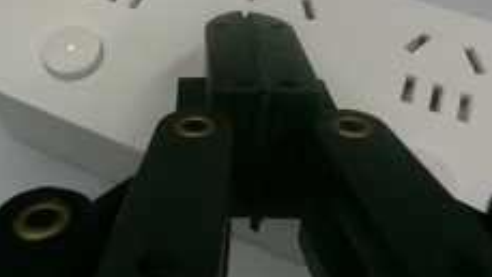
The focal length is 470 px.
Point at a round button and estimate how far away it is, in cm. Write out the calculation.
Location: (71, 50)
Endpoints: (41, 52), (102, 52)
Apparent size = 102 - 41 = 61 px
Physical size: about 1.5 cm
Depth = focal length * physical size / apparent size = 470 * 1.5 / 61 = 11.6 cm
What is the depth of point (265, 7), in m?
0.126
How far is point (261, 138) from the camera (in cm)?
8.3
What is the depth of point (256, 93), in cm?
8.1
